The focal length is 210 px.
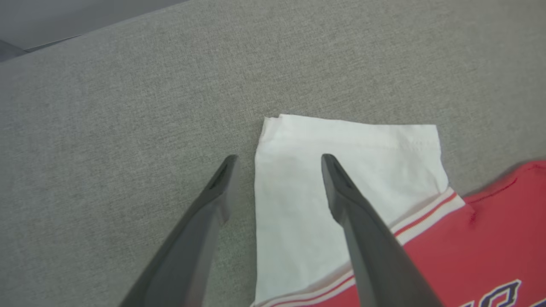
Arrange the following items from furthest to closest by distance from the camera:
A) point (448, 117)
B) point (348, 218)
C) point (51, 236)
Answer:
point (448, 117) → point (51, 236) → point (348, 218)

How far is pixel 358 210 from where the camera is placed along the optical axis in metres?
0.07

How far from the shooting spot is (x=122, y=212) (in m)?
0.14

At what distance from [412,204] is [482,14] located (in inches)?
7.39

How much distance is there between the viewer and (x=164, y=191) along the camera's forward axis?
0.14m

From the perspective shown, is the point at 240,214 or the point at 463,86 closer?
the point at 240,214

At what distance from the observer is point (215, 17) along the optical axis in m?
0.16

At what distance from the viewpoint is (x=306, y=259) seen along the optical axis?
14.0 cm

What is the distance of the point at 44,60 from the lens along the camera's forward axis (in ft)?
0.49

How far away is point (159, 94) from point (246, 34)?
0.08 metres

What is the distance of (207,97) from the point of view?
0.479 ft

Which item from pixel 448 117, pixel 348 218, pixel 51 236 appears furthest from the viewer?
pixel 448 117

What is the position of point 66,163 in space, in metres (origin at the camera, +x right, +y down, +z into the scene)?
(-0.139, 0.012, 0.136)

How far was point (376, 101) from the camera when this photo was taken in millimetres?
154

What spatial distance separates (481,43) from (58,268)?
0.37 meters

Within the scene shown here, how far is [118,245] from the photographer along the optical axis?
13.3 cm

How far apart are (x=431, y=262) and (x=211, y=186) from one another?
169 millimetres

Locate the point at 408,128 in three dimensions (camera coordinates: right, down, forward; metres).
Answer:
(0.101, -0.013, 0.152)

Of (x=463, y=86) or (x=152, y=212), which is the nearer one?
(x=152, y=212)

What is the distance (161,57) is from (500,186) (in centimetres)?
27.9

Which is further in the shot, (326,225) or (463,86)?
(463,86)

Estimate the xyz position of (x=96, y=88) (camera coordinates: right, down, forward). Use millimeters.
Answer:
(-124, -41, 144)

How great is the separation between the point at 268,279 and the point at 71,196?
0.469 ft
